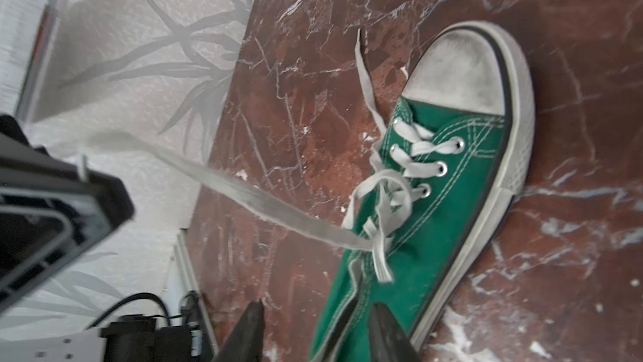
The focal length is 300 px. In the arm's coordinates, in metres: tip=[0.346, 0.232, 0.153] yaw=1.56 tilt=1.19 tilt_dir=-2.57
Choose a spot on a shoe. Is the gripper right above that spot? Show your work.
Shoe: at (450, 160)
Where the gripper would land: (508, 301)
Gap right in the image ~ 0.000 m
Gap up in the image ~ 0.074 m
Image right, in the arm's axes = (cos(yaw), sin(yaw)) = (cos(1.56), sin(1.56)) = (0.011, 1.000)
Image up, in the arm's axes = (-sin(yaw), cos(yaw)) = (-1.000, 0.011)
Move = gap right * image right + gap up * image up = 0.000 * (0.011, 1.000) + 0.074 * (-1.000, 0.011) = (-0.074, 0.001) m
Goal = tip + move = (0.346, 0.232) + (-0.074, 0.001) = (0.272, 0.233) m
Length of the move = sqrt((-0.074)**2 + 0.001**2) = 0.074 m
Lined up (within 0.02 m)? 0.074 >= 0.02, so no
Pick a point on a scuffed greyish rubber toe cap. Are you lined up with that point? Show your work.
Scuffed greyish rubber toe cap: at (456, 79)
Where the gripper would land: (508, 301)
Gap right in the image ~ 0.018 m (measured in the arm's xy plane; from this camera angle, the point appears left of the landing spot)
Gap up in the image ~ 0.117 m
Image right, in the arm's axes = (cos(yaw), sin(yaw)) = (cos(1.56), sin(1.56)) = (0.011, 1.000)
Image up, in the arm's axes = (-sin(yaw), cos(yaw)) = (-1.000, 0.011)
Move = gap right * image right + gap up * image up = 0.018 * (0.011, 1.000) + 0.117 * (-1.000, 0.011) = (-0.117, 0.019) m
Goal = tip + move = (0.346, 0.232) + (-0.117, 0.019) = (0.229, 0.251) m
Length of the move = sqrt((-0.117)**2 + 0.019**2) = 0.119 m
Lined up (within 0.02 m)? 0.119 >= 0.02, so no
